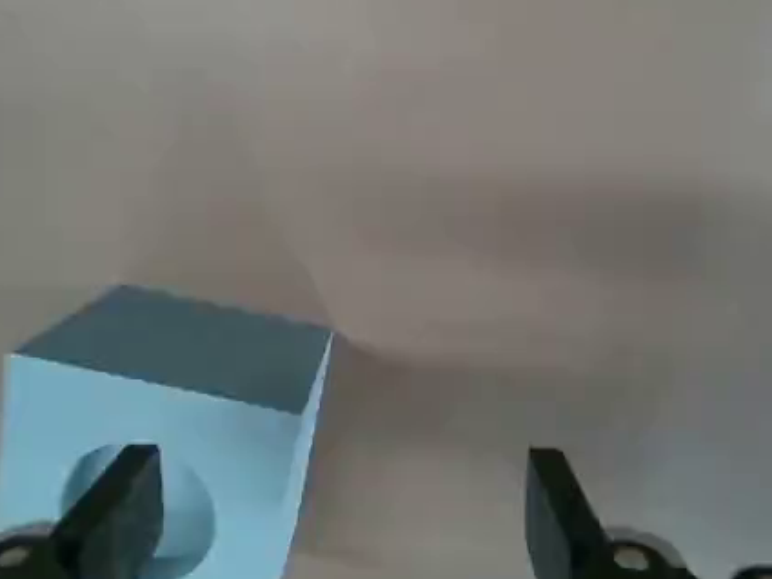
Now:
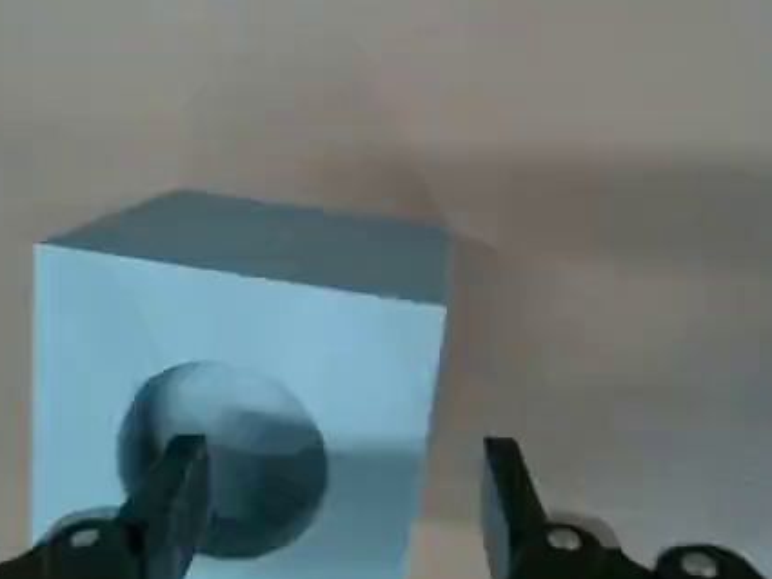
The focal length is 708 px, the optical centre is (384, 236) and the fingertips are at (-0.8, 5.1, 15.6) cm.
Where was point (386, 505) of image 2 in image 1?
[262, 550]
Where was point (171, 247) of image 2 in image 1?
[111, 354]
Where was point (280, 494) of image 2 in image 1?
[181, 539]
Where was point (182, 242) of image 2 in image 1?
[119, 348]
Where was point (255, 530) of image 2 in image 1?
[162, 565]
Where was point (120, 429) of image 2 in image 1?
[62, 488]
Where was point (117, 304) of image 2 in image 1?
[67, 399]
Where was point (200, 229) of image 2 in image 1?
[134, 333]
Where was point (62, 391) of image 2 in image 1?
[20, 459]
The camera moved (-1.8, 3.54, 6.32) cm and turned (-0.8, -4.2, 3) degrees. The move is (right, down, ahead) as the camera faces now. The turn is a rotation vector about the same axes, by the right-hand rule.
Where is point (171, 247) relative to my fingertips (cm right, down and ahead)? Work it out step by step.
Same point in image 1: (111, 354)
Lens distortion: small
With the camera's turn undone = (111, 354) rotated by (0.8, 4.2, -3) degrees = (176, 353)
Shift in y = 353 - 247 = 106 px
Pixels from centre = 353 - 236 = 117 px
Depth = (focal length * move down - pixels from centre * move ahead) / shift = (708 * 3.54 - 117 * 6.32) / 106 = (2506.32 - 739.44) / 106 = 1766.88 / 106 = 16.7 cm
Right of the camera = (x - centre x) * depth / focal length = (171 - 384) * 16.7 / 708 = -5.0 cm
Down from the camera = (y - centre y) * depth / focal length = (247 - 236) * 16.7 / 708 = 0.3 cm
From the fingertips = (right, down, depth) - fingertips = (-5.0, 0.3, 16.7) - (-0.8, 5.1, 15.6) = (-4.2, -4.8, 1.1) cm
Between the fingers? no
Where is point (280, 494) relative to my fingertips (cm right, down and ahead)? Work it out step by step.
Same point in image 1: (181, 539)
Lens distortion: small
With the camera's turn undone = (181, 539) rotated by (0.8, 4.2, -3) degrees = (252, 531)
Shift in y = 531 - 494 = 37 px
Pixels from centre = 531 - 236 = 295 px
Depth = (focal length * move down - pixels from centre * move ahead) / shift = (708 * 3.54 - 295 * 6.32) / 37 = (2506.32 - 1864.4) / 37 = 641.92 / 37 = 17.3 cm
Right of the camera = (x - centre x) * depth / focal length = (280 - 384) * 17.3 / 708 = -2.5 cm
Down from the camera = (y - centre y) * depth / focal length = (494 - 236) * 17.3 / 708 = 6.3 cm
From the fingertips = (right, down, depth) - fingertips = (-2.5, 6.3, 17.3) - (-0.8, 5.1, 15.6) = (-1.7, 1.2, 1.7) cm
Between the fingers? no
